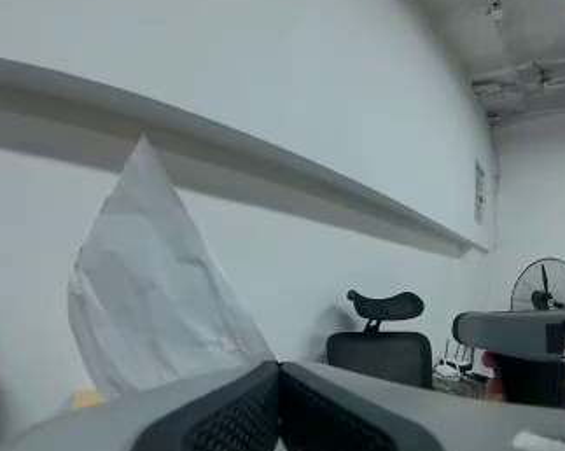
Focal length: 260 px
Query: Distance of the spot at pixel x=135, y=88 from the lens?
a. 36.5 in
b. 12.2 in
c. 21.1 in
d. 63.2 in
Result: c
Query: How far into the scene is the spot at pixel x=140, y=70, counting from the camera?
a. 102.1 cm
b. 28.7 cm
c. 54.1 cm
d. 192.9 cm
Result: c
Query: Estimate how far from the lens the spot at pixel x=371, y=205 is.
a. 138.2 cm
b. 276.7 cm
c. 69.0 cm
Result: a
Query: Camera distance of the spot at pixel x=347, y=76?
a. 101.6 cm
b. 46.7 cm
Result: a
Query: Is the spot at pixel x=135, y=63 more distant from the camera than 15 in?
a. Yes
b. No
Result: a
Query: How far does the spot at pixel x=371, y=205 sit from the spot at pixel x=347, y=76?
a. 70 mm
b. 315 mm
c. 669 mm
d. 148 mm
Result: c
